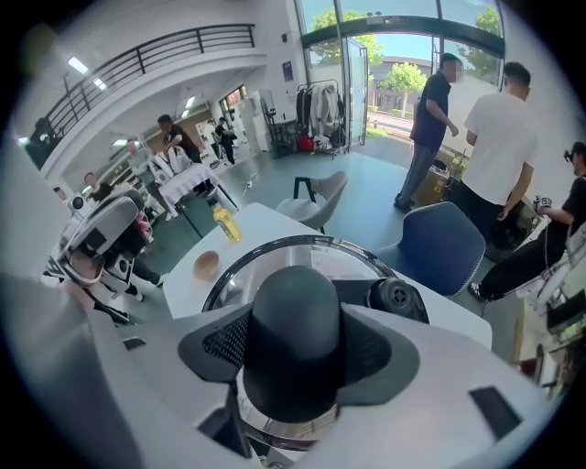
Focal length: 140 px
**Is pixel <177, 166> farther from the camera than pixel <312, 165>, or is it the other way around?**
pixel <312, 165>

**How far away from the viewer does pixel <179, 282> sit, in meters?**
roughly 0.5 m

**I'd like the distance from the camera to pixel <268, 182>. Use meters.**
roughly 2.7 m

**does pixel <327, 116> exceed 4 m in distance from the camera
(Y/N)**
N

